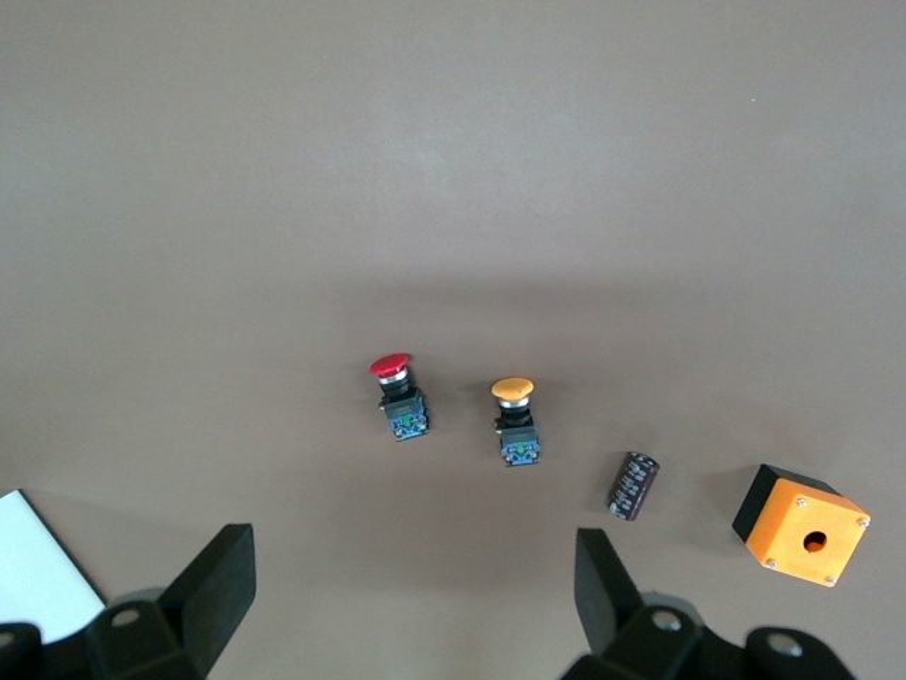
gripper has to go right for the red button? Answer yes or no.
No.
If the hand keeps moving straight where it points, how far until the fingertips are level with the red button?
35.2 cm.
